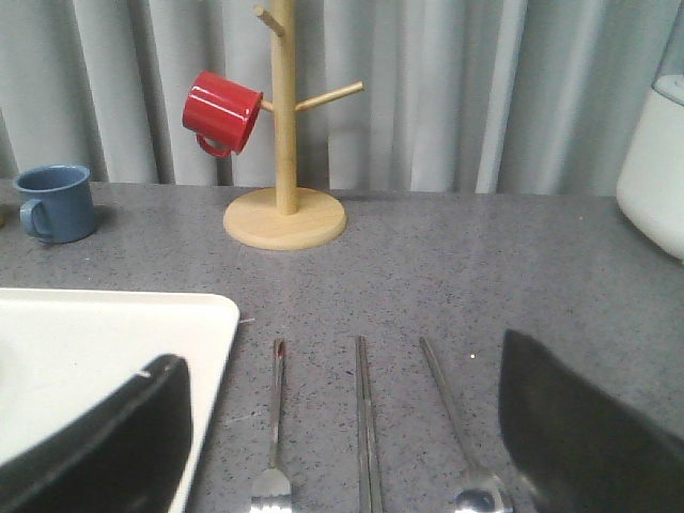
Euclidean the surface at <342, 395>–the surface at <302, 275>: 16.8 cm
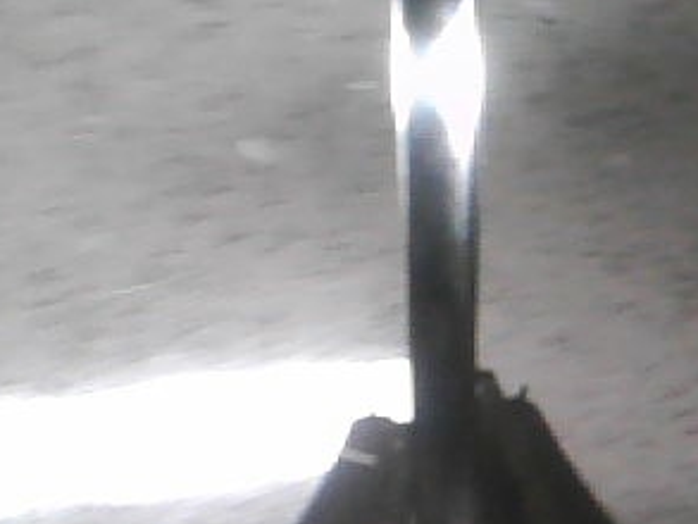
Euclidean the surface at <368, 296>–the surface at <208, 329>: 3.2 cm
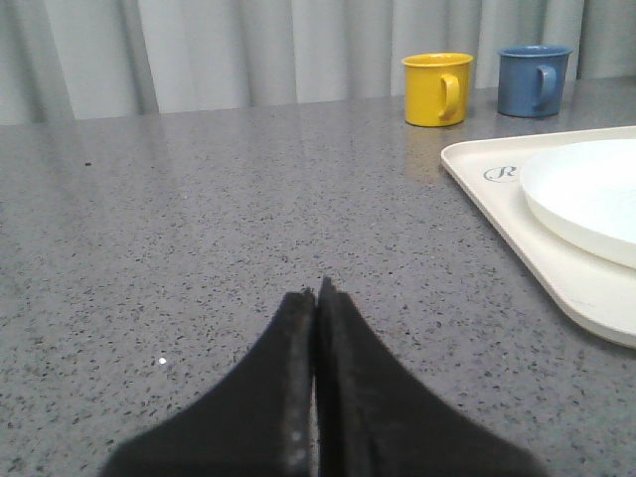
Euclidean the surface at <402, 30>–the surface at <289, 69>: 16.6 cm
